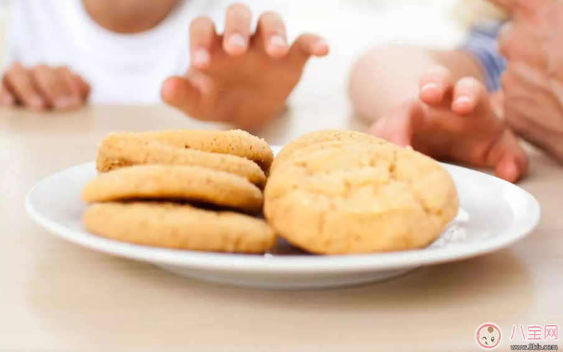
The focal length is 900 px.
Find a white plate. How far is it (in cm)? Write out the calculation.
Pixel: (287, 264)
Edge pixels: (48, 230), (537, 223)
Span in the image = √((537 − 48)² + (230 − 223)²) = 489 px
True span ≈ 18.3 cm
Depth = focal length × true span ÷ span in the image = 900 × 18.3 ÷ 489 = 33.7 cm
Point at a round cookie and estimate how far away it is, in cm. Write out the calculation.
Pixel: (361, 199)
Edge pixels: (265, 201), (456, 197)
Span in the image = √((456 − 265)² + (201 − 197)²) = 191 px
True span ≈ 7.2 cm
Depth = focal length × true span ÷ span in the image = 900 × 7.2 ÷ 191 = 33.9 cm
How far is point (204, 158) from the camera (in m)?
0.357
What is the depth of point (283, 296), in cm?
33.4
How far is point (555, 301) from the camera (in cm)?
33.4
